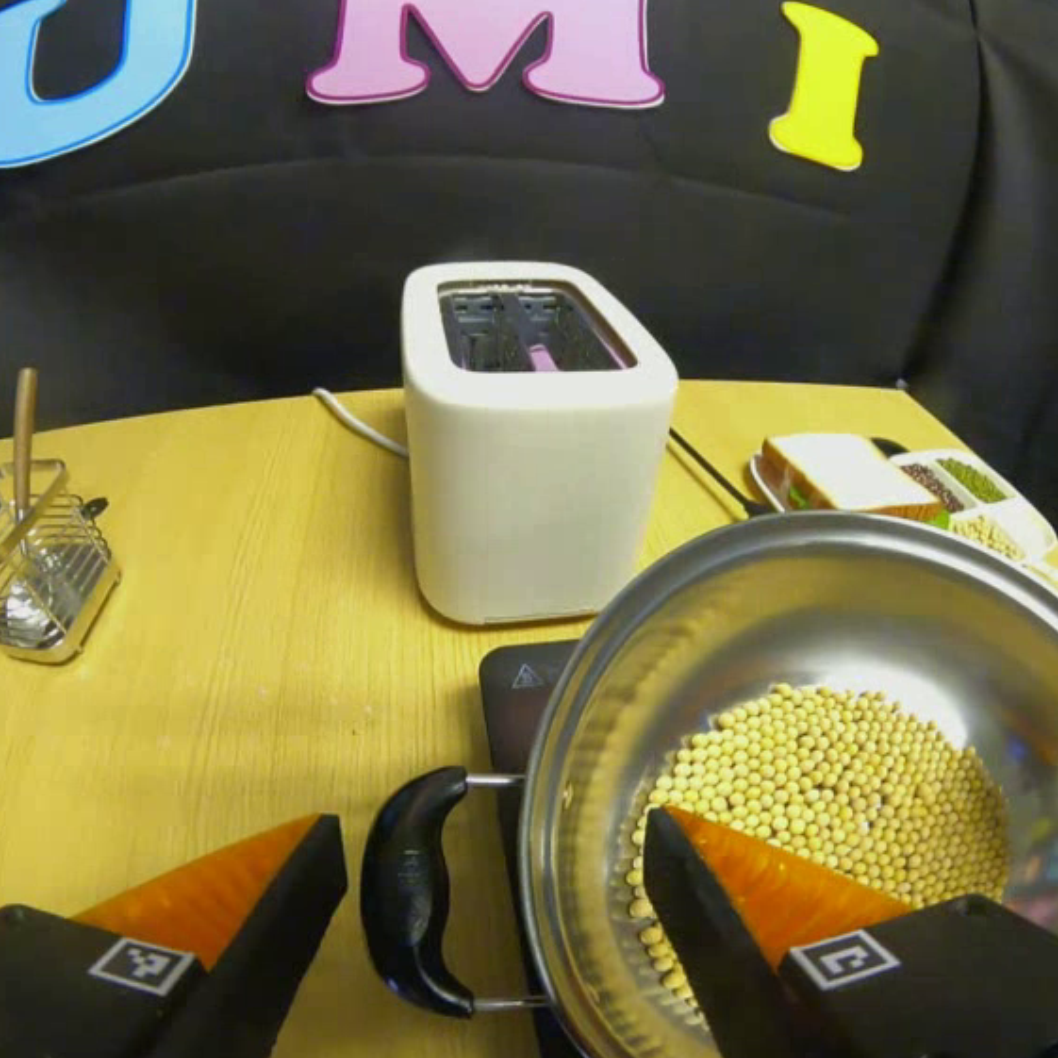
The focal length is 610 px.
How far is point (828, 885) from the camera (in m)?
0.09
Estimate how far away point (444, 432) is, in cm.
24.6
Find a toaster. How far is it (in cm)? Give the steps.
Position in the image: (536, 436)
Opposite edges: (409, 447), (667, 436)
Apparent span = √((667 − 409)² + (447 − 436)²) = 258 px
Actual span ≈ 11.3 cm
Distance from the camera = focal length × actual span / apparent span = 610 × 11.3 / 258 = 26.7 cm
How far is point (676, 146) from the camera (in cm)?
48.5
